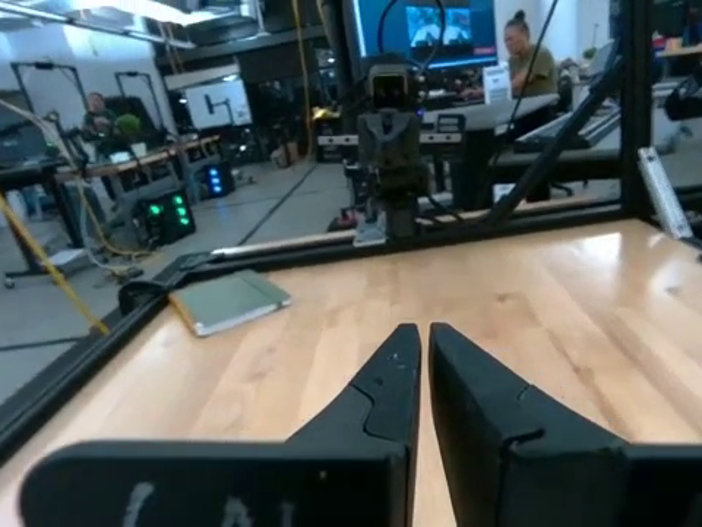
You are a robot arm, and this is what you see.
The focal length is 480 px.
When you look at this photo, can you tell me which of the two, the surface at <19, 387> or the surface at <417, 113>, is positioned farther away from the camera that took it? Answer in a sentence.
My answer is the surface at <19, 387>.

How far off is the surface at <37, 54> from the surface at <696, 419>? Tell me briefly.
Best guess: 248.7 inches.

What's the as-the-crow-flies distance from the surface at <610, 371> to the surface at <562, 274>? Answer in a sentence.
I'd say 8.3 inches.

